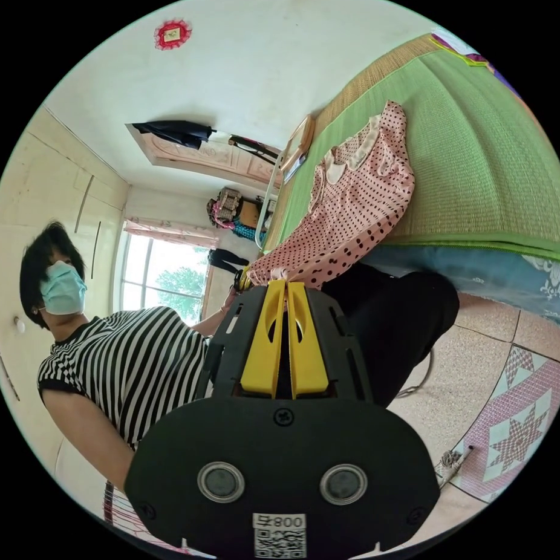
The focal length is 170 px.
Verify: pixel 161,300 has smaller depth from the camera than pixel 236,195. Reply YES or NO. NO
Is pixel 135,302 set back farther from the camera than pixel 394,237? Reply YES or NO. YES
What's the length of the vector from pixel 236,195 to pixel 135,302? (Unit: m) 3.02 meters
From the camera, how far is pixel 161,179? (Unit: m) 2.28 meters
